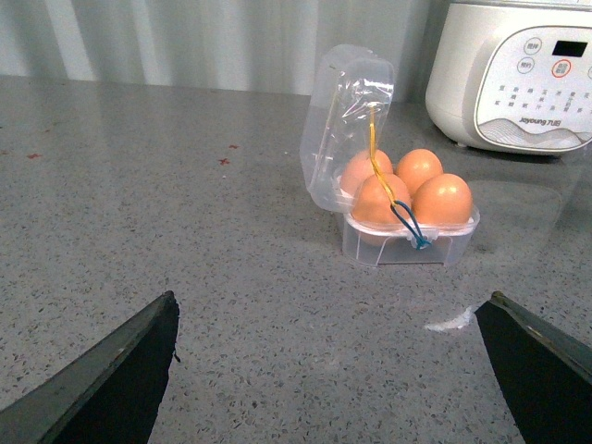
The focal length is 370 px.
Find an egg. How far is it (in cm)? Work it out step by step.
Pixel: (442, 201)
Edge pixels: (413, 199), (472, 199)
Size in pixels = 472 - 413 = 59 px
Real size ≈ 4.0 cm
Depth = focal length · real size / size in pixels = 370 · 4.0 / 59 = 25.1 cm
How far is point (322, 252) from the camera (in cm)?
28.2
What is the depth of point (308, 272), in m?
0.262
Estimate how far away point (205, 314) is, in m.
0.224
